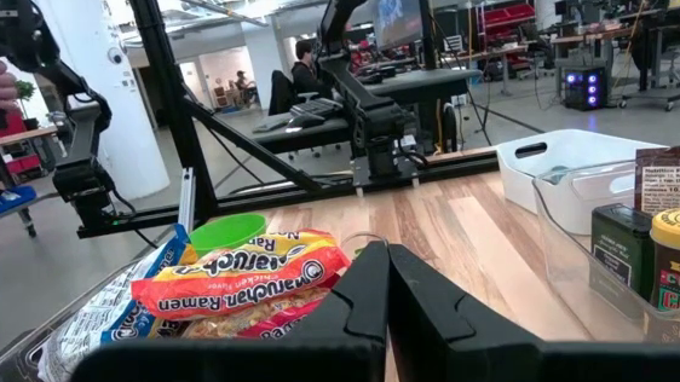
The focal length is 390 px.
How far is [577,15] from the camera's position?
4.620 meters

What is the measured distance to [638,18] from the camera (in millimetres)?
4017

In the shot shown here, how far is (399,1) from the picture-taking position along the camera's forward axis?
119.8 centimetres

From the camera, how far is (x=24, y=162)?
3928 mm

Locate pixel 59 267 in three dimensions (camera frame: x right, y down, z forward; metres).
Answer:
(-2.128, 0.584, 3.026)

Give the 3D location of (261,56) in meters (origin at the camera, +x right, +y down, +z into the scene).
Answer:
(-0.997, -1.728, 5.080)

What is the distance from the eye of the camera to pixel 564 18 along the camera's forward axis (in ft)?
15.393

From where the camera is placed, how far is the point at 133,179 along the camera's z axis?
12.231 feet

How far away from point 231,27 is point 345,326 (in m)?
5.502

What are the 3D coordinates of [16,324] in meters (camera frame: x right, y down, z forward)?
(-1.886, 0.780, 2.326)

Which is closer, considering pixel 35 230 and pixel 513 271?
pixel 513 271

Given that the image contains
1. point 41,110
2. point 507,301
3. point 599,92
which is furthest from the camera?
point 599,92

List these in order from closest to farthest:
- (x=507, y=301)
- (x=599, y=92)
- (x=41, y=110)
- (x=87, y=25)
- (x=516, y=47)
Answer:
1. (x=507, y=301)
2. (x=87, y=25)
3. (x=41, y=110)
4. (x=599, y=92)
5. (x=516, y=47)

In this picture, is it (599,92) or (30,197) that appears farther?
(599,92)

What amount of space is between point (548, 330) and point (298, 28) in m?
5.266

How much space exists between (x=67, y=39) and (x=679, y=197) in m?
4.296

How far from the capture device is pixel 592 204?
448mm

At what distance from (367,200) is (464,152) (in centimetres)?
27.0

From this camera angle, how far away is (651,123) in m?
3.599

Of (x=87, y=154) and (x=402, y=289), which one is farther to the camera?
(x=87, y=154)

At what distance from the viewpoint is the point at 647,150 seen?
34.6 centimetres

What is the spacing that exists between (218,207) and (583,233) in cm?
64.5

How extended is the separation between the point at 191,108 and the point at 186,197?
0.553 ft
